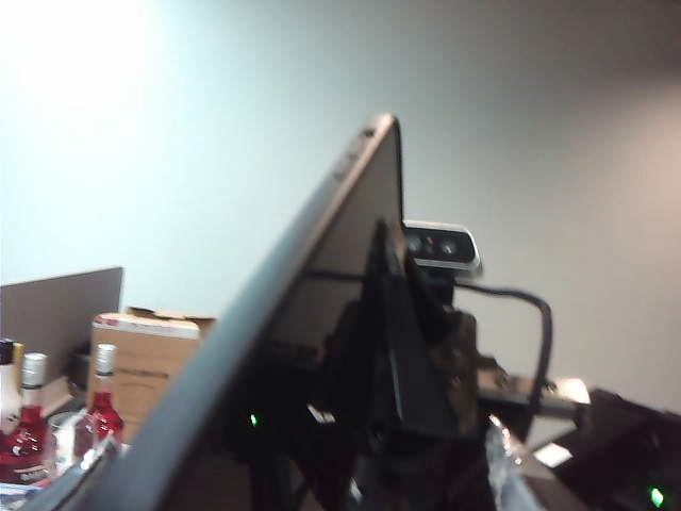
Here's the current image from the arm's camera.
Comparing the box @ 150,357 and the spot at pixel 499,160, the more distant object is the spot at pixel 499,160.
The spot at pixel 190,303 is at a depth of 6 ft.
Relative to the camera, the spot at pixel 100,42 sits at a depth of 5 ft.
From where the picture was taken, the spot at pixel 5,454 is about 3 ft away.
